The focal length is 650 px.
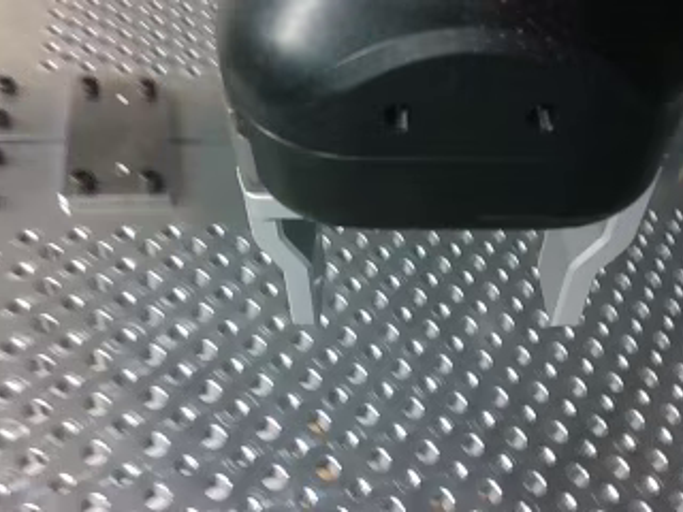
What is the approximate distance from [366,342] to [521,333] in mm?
77

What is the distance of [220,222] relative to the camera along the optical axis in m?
0.324

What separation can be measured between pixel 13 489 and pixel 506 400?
0.189 m

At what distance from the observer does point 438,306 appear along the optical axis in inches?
12.14

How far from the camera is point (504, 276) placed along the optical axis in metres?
0.331

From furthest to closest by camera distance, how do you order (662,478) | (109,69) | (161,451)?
1. (109,69)
2. (662,478)
3. (161,451)

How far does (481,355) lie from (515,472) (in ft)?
0.187

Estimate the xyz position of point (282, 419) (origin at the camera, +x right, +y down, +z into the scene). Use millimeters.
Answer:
(-23, 64, 254)

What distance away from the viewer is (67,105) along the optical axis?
36.4cm

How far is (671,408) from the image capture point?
0.288 metres

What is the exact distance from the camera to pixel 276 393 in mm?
262

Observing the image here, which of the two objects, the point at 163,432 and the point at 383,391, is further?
the point at 383,391

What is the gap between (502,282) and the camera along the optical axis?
1.072ft

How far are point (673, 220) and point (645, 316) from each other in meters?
0.093

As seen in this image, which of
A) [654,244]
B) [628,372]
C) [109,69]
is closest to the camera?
[628,372]

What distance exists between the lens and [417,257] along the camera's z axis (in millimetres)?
329

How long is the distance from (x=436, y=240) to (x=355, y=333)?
81 millimetres

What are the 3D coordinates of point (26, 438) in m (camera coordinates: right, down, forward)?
(-0.110, 0.064, 0.235)

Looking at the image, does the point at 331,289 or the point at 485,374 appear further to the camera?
the point at 331,289

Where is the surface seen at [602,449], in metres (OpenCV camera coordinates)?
(0.111, 0.082, 0.267)

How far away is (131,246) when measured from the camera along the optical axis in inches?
11.99

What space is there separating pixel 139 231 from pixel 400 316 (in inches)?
5.04

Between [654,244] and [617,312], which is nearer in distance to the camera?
[617,312]
